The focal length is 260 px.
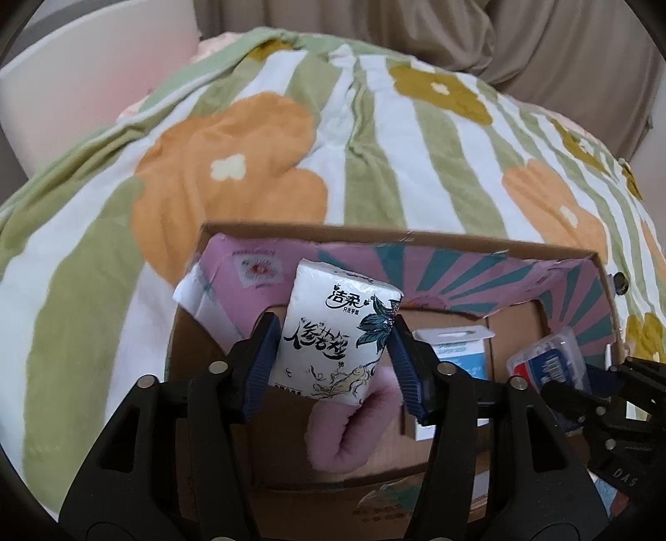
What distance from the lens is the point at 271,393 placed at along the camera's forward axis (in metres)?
0.167

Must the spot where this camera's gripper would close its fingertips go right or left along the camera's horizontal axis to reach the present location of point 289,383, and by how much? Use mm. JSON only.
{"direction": "left", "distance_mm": 20}

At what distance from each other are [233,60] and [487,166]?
45.6 centimetres

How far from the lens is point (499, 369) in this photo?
0.181 m

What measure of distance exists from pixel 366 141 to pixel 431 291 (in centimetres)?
26.2

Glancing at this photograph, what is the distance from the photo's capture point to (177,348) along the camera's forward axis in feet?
0.312

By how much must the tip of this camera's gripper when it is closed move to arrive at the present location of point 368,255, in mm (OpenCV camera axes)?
(20, -34, 10)

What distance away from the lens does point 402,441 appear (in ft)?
0.500

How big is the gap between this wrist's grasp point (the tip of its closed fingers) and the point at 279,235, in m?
0.052

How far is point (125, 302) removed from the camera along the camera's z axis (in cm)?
13.8

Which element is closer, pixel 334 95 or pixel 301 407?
pixel 301 407

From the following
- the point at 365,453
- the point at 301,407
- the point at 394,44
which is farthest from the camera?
the point at 394,44

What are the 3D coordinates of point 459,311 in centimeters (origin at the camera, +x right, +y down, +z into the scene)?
(11.4, 5.2, 20.7)

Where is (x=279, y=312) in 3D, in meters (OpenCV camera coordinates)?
(-0.043, 0.047, 0.198)

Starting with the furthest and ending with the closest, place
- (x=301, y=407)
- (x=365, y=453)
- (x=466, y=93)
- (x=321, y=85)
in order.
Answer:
(x=466, y=93), (x=321, y=85), (x=301, y=407), (x=365, y=453)

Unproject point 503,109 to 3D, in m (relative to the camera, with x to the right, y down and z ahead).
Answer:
(0.468, -0.396, 0.505)

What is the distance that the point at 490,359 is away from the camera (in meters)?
0.186

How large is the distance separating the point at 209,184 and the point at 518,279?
0.287m

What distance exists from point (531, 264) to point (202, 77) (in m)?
0.460

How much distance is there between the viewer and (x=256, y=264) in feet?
0.500

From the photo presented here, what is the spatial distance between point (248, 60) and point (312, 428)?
1.625 ft

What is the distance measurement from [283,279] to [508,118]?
67.2 cm

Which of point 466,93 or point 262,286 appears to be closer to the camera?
point 262,286

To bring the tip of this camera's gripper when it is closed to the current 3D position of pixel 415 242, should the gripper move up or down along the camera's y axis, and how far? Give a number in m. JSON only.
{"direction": "up", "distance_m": 0.041}

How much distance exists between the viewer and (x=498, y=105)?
0.510 metres

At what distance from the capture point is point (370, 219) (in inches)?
10.67

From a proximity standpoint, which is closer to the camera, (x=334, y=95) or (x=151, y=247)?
(x=151, y=247)
